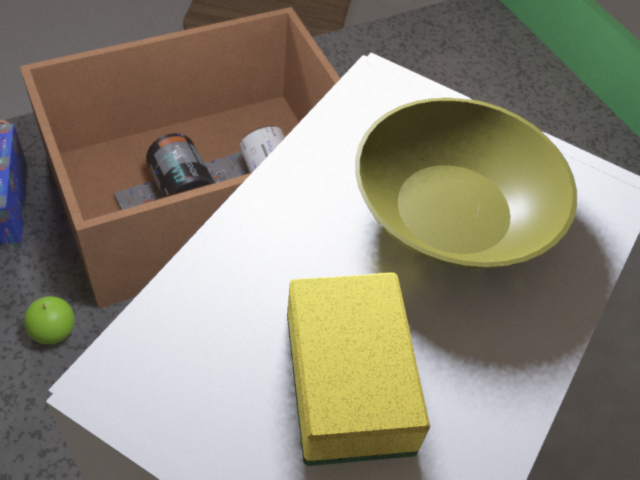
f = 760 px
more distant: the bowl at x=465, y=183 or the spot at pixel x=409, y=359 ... bowl at x=465, y=183
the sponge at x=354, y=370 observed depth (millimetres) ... 365
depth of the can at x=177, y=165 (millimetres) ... 1042
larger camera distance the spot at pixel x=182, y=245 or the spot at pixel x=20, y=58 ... spot at pixel x=20, y=58
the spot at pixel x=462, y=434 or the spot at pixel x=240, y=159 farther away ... spot at pixel x=240, y=159
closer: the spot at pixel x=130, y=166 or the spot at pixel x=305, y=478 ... spot at pixel x=305, y=478
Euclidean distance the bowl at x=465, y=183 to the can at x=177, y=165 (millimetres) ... 631
